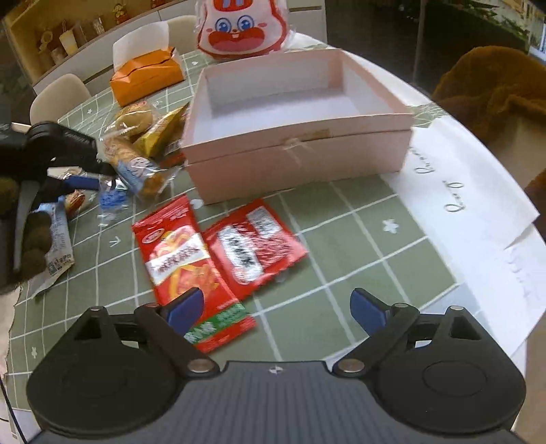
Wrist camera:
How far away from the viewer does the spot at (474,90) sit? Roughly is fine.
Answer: Around 0.41 meters.
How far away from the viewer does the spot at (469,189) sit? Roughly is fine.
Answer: Around 0.21 meters.
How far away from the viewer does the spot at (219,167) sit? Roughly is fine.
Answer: Around 0.20 meters.
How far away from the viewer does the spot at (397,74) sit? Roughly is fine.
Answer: Around 1.80 meters.
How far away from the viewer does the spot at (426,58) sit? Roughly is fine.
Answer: Around 1.53 meters.
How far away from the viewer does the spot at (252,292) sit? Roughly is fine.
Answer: Around 0.18 meters.
